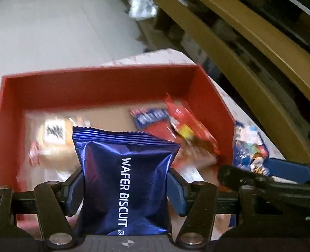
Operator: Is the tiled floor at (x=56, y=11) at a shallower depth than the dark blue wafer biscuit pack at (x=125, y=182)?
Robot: no
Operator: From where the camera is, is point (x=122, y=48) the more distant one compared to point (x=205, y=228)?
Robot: yes
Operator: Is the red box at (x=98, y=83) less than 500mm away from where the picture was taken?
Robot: yes
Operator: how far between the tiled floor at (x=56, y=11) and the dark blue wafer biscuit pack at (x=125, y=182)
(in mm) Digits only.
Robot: 1242
